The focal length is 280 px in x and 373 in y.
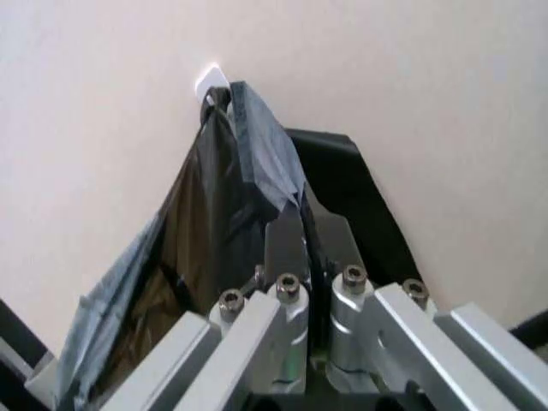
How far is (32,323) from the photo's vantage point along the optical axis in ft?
2.054

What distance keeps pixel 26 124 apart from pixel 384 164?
24.43 inches

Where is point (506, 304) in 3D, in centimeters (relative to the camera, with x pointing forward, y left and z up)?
(51.0, -44.0, -13.6)

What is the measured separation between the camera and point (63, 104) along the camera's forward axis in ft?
1.542

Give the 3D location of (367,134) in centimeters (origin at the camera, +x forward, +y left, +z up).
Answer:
(44.0, -15.4, 8.7)

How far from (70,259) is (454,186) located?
2.397 feet

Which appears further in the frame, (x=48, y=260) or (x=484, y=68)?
(x=48, y=260)

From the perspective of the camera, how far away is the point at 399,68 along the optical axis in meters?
0.408

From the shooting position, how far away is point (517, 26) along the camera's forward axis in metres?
0.378

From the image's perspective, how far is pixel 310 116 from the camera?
0.440m

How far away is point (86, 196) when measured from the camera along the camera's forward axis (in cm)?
52.1

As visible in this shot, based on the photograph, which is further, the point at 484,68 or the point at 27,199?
the point at 27,199

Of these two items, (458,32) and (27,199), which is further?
(27,199)

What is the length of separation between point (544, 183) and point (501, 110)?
0.410 ft

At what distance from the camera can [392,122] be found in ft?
1.413

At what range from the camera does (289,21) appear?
404mm

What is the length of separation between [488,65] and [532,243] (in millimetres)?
253

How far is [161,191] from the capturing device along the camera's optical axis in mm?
503

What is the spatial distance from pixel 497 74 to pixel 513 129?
0.237 feet

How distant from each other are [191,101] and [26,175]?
13.59 inches

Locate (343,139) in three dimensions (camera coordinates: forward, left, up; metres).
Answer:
(0.420, -0.111, 0.077)
